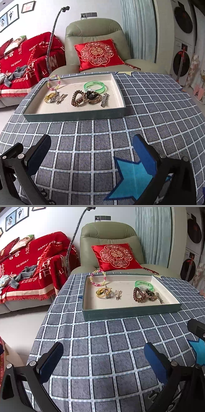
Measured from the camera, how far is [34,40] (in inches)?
40.37

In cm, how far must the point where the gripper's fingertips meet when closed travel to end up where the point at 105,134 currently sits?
8.9

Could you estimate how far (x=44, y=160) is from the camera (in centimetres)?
15.1

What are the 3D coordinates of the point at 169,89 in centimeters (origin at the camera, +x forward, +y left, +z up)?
(35.2, -29.8, 6.0)

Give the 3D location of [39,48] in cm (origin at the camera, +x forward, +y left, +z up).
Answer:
(79.8, 67.8, 62.7)

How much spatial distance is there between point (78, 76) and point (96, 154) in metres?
0.308

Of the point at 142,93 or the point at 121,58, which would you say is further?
the point at 121,58

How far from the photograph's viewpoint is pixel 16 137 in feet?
0.611

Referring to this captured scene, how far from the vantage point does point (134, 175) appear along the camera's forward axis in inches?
5.23

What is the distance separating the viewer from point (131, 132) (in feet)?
0.685

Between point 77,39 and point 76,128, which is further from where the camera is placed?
point 77,39

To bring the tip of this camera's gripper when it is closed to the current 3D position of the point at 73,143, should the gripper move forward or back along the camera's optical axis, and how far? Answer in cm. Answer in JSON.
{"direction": "forward", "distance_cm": 6.5}

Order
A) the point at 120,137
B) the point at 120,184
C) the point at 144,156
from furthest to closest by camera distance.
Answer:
1. the point at 120,137
2. the point at 120,184
3. the point at 144,156

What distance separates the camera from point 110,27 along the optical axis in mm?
945

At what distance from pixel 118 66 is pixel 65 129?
2.334 feet

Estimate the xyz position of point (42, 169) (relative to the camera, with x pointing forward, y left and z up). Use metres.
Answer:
(0.135, 0.119, -0.138)

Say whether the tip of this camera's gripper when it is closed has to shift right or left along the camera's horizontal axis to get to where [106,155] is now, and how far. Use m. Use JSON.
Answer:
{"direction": "right", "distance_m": 0.024}

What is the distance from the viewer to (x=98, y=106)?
277 millimetres

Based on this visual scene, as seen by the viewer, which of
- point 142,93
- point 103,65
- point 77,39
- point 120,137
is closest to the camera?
point 120,137

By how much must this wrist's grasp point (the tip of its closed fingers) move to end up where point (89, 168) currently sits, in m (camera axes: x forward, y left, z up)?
(0.022, 0.007, -0.078)

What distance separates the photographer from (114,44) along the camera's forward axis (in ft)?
3.201

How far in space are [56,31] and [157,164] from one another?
1.874 metres

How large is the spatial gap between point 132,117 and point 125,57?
3.322 ft

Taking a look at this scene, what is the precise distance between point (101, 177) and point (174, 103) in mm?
326

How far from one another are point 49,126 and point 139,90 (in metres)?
0.321

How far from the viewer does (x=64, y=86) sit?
1.244 ft
